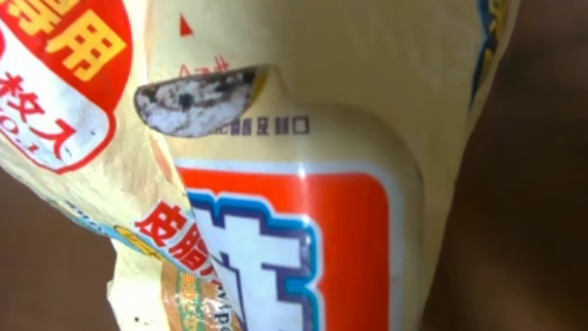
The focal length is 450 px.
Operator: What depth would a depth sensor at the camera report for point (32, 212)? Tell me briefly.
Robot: Somewhere near 11.1 inches.
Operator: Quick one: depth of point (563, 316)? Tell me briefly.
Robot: About 8.2 inches from the camera.
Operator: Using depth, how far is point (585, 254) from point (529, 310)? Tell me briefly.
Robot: Straight line: 1.7 inches.
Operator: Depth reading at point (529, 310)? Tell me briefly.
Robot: Around 8.4 inches.
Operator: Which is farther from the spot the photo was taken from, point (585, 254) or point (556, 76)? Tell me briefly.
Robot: Farther: point (556, 76)
